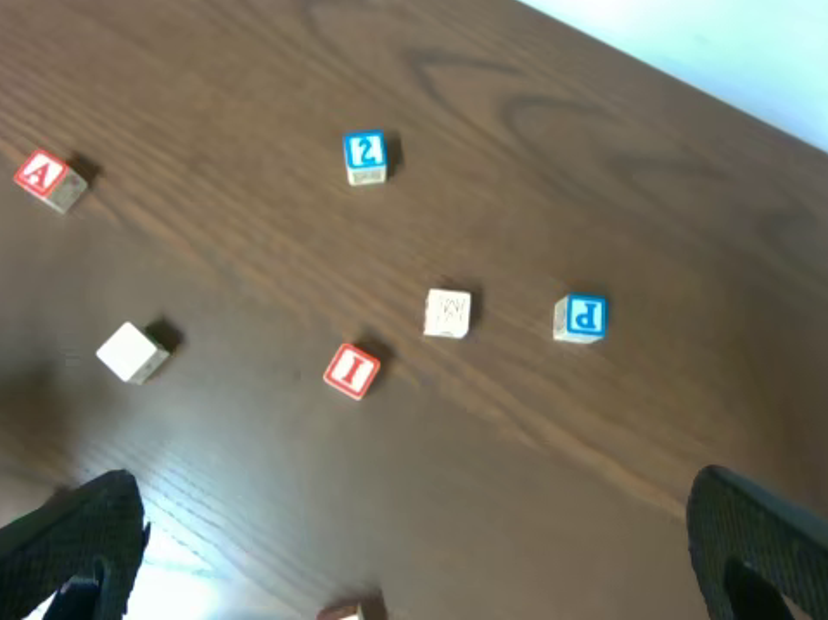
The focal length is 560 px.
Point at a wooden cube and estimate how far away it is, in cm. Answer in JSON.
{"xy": [49, 178], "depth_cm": 40.9}
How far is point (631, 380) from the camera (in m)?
0.435
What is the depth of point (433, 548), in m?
0.400
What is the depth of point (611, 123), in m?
0.484
